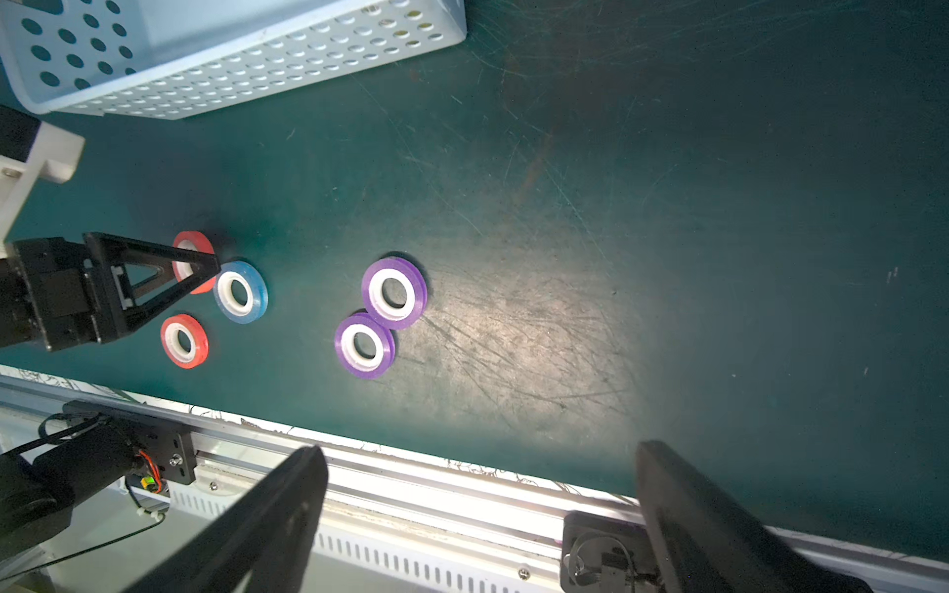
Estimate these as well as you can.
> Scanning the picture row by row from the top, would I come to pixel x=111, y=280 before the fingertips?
Yes.
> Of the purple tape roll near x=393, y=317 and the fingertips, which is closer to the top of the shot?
The purple tape roll near x=393, y=317.
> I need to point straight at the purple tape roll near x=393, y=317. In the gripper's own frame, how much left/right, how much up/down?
6.6 centimeters to the left, 5.3 centimeters down.
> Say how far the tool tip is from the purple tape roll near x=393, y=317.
18.5 centimeters.
